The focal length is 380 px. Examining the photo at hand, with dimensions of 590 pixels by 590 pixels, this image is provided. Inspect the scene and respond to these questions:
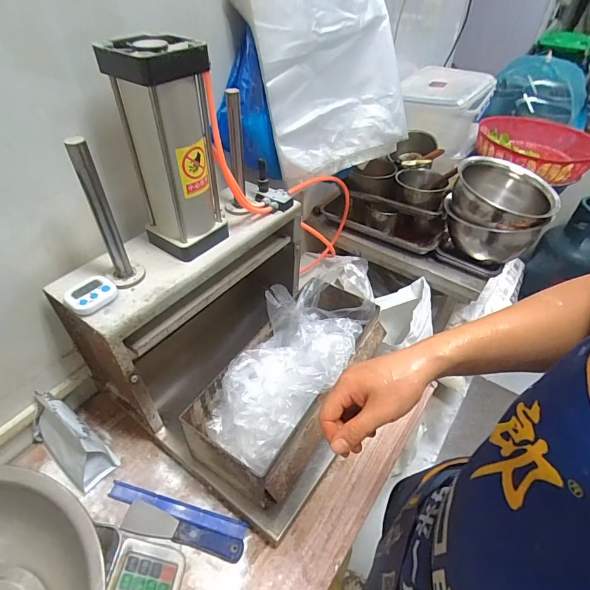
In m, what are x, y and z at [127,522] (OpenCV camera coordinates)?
(-0.297, 0.402, 0.678)

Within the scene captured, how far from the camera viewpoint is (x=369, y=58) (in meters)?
0.923

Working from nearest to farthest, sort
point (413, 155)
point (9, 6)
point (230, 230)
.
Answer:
point (9, 6) < point (230, 230) < point (413, 155)

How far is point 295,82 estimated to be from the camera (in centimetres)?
82.1

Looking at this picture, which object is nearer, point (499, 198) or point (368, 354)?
point (368, 354)

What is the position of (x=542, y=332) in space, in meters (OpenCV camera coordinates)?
(0.262, 0.040, 0.405)

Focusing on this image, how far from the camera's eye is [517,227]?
3.190 ft

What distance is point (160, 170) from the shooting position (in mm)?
596

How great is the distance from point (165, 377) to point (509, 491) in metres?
0.808

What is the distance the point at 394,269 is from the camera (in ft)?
4.032

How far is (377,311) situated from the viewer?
2.737 ft

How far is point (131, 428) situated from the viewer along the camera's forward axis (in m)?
0.815

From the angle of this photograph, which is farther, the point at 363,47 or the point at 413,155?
the point at 413,155

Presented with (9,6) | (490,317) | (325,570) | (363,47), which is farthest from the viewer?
(363,47)

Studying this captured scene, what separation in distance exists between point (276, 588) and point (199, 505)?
188 millimetres

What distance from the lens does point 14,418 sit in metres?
0.720

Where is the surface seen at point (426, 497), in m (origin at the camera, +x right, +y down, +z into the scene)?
(0.159, 0.244, 0.462)

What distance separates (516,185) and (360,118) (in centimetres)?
48.4

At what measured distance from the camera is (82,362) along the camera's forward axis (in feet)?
2.608

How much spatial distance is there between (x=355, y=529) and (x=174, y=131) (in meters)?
0.722

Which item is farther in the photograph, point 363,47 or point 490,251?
point 490,251

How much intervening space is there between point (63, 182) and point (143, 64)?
262 millimetres

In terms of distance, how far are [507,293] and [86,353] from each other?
70.62 inches
